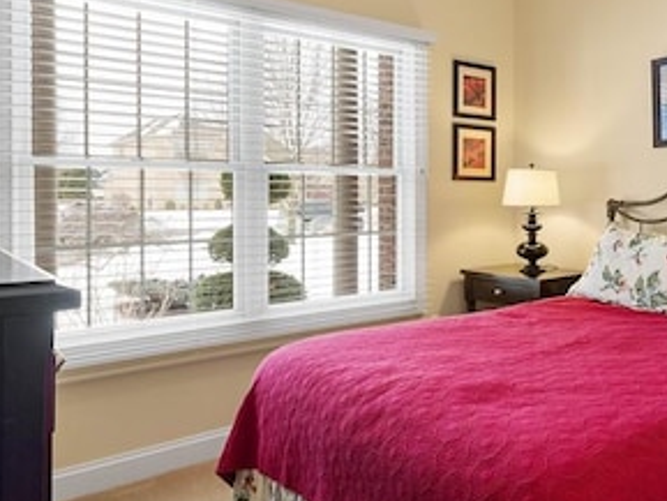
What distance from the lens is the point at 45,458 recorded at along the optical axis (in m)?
0.88

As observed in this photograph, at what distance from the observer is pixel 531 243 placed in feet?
11.9

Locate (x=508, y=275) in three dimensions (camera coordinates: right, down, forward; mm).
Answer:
(946, 137, 3528)

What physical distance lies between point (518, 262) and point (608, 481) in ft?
9.46

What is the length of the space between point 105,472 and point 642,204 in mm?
2715

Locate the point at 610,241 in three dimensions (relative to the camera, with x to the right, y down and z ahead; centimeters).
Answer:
(129, -4, 297)

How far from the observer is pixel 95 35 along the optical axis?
2.90 m

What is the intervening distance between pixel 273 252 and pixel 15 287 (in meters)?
2.51

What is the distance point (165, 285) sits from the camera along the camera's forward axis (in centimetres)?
318

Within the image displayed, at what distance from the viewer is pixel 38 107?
2838 millimetres

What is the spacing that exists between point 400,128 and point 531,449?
254 centimetres

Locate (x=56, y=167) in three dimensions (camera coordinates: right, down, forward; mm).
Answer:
(-1049, -344, 2897)

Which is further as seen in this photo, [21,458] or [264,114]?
[264,114]

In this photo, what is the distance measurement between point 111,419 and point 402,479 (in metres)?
1.81

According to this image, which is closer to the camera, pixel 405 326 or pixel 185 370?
pixel 405 326

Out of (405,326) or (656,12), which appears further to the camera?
(656,12)

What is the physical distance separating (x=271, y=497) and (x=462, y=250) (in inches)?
81.2

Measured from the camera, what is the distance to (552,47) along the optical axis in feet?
12.4

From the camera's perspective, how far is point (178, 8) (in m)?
3.03

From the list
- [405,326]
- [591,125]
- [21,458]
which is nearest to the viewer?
[21,458]

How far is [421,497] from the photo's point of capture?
1.49m

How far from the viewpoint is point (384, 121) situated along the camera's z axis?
3.66m

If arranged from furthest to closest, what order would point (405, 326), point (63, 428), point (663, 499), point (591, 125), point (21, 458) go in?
point (591, 125) > point (63, 428) > point (405, 326) > point (663, 499) > point (21, 458)
